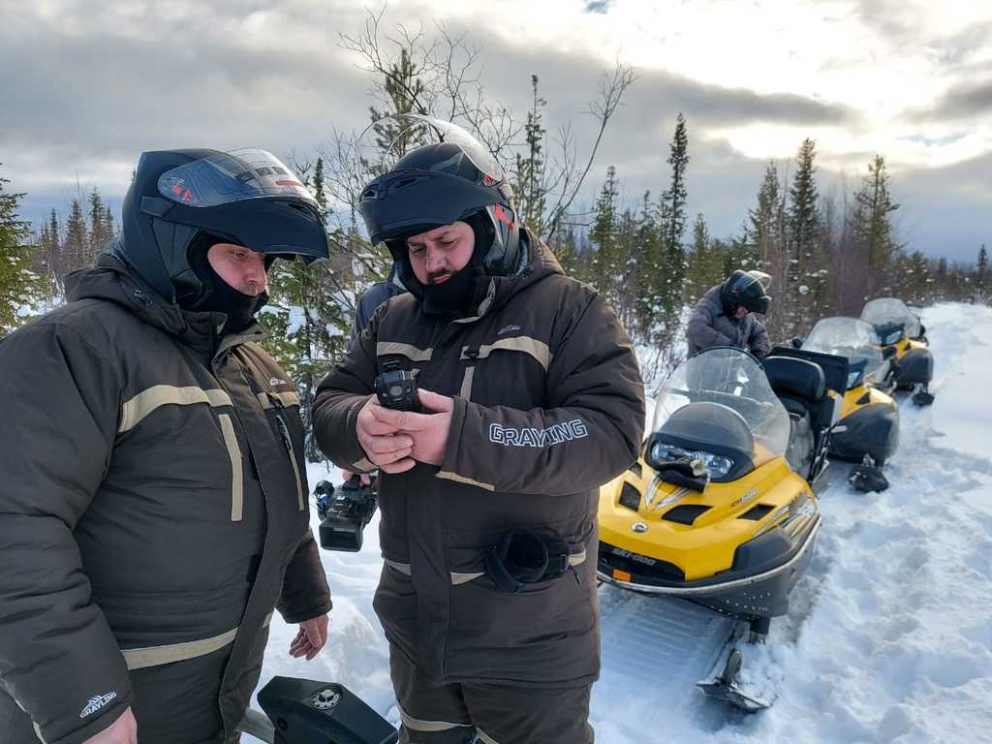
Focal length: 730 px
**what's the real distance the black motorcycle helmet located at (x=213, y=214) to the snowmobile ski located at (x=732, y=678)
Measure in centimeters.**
199.1 cm

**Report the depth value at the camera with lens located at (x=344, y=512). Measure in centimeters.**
159.9 cm

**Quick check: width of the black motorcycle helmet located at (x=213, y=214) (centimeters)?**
25.2 cm

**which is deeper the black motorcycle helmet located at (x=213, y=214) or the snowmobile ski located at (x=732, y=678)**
the snowmobile ski

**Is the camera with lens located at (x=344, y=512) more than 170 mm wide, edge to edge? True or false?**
false

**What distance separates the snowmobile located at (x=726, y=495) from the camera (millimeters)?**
2529 mm

